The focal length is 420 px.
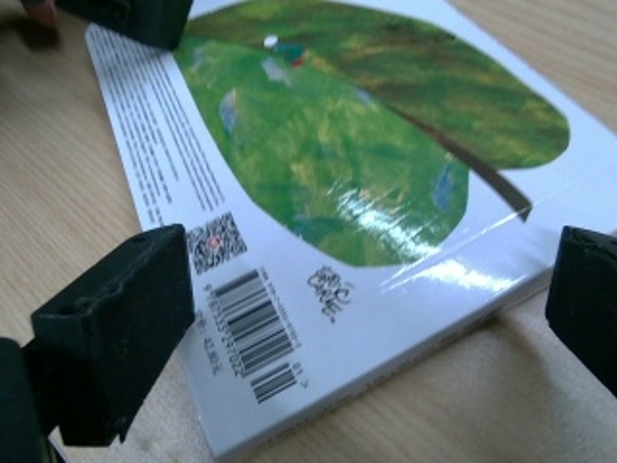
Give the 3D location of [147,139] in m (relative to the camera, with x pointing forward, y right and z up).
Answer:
(0.135, -0.051, 0.029)

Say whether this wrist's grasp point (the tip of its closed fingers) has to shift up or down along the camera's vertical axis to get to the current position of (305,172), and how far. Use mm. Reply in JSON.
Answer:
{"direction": "up", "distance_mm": 22}

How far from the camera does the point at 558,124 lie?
0.108m

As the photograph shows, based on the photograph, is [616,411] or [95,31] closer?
[616,411]

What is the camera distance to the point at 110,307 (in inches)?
2.53

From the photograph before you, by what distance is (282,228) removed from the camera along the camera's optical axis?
0.343 feet

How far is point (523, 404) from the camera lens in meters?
0.096

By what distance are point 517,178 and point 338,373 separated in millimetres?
64

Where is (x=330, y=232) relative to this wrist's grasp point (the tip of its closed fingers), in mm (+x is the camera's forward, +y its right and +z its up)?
(-10, -10, 6)

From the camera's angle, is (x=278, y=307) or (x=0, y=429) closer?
(x=0, y=429)

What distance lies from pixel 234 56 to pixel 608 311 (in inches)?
5.40

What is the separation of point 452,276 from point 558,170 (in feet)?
0.132

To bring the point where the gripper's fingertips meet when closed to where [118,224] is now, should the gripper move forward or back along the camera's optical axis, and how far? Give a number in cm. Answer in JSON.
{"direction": "forward", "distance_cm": 2.7}

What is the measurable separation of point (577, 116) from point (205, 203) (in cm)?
10.3

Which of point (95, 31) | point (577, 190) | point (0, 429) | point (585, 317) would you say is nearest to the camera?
point (0, 429)

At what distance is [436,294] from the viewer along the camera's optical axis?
0.091 metres

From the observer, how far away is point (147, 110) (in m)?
0.144

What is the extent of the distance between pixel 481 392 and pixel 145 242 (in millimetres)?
83

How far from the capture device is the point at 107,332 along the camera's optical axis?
6.3cm

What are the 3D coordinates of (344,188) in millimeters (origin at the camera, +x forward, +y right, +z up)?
(106, 9, 11)

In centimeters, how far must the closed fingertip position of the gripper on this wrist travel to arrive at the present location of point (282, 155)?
3.6

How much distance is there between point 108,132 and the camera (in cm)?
16.1

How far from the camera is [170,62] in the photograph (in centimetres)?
15.7

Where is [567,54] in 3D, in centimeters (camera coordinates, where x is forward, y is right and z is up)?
(14.7, 9.5, 6.5)

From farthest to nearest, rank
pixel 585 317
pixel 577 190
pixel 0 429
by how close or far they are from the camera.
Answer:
pixel 577 190, pixel 585 317, pixel 0 429

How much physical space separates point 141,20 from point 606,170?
0.495ft

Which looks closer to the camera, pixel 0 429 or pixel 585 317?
pixel 0 429
